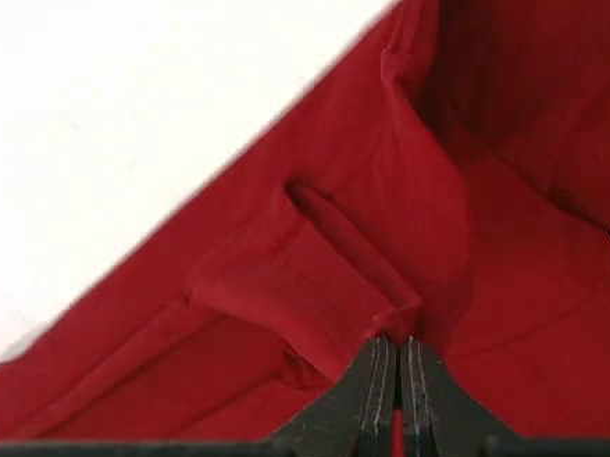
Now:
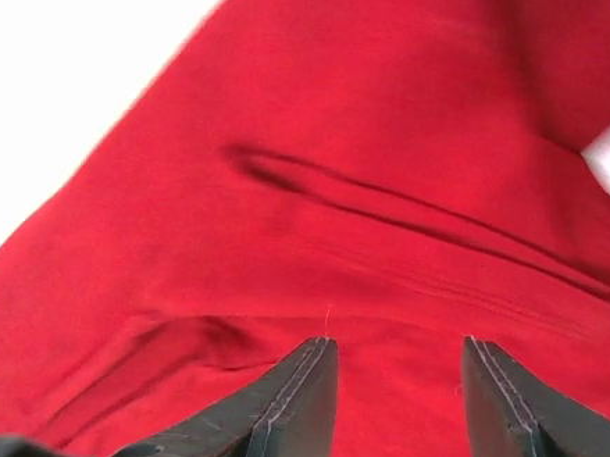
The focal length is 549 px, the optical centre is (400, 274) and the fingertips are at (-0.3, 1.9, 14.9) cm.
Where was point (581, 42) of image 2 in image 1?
[599, 139]
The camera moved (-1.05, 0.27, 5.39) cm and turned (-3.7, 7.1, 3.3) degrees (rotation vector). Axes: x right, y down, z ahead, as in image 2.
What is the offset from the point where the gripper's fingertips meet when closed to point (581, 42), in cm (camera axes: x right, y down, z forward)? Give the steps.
In image 1: (599, 139)
Lens distortion: small
Without the rotation = (599, 139) rotated by (3.7, -7.1, -3.3) degrees = (519, 97)
Disparity in x = 519 - 581 = -62 px
Pixels from centre = 519 - 400 = 119 px
Depth = (focal length · move right - pixels from centre · move ahead) / disparity = (549 · (-1.05) - 119 · 5.39) / (-62) = (-576.45 - 641.41) / (-62) = -1217.86 / (-62) = 19.6 cm
Right of the camera = (x - centre x) · depth / focal length = (581 - 400) · 19.6 / 549 = 6.5 cm
Down from the camera = (y - centre y) · depth / focal length = (42 - 274) · 19.6 / 549 = -8.3 cm
From the fingertips = (right, down, depth) - fingertips = (6.5, -8.3, 19.6) - (-0.3, 1.9, 14.9) = (6.8, -10.2, 4.7) cm
If I closed now, would that point be between the fingertips? no
